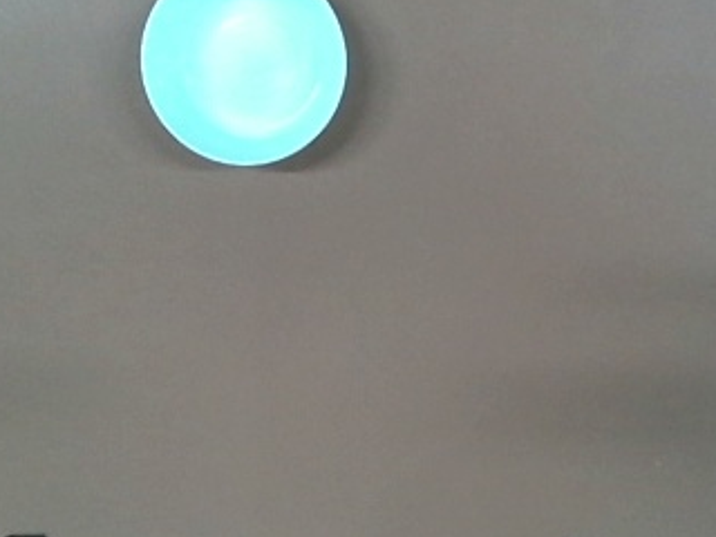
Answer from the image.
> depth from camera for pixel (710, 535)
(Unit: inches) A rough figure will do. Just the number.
24
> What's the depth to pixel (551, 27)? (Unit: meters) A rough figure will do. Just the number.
0.53
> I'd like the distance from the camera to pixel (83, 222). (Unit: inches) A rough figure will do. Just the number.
22
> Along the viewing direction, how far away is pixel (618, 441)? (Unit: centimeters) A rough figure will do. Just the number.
59
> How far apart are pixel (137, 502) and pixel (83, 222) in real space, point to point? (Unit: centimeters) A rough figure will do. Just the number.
20
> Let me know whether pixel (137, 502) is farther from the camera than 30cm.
Yep.
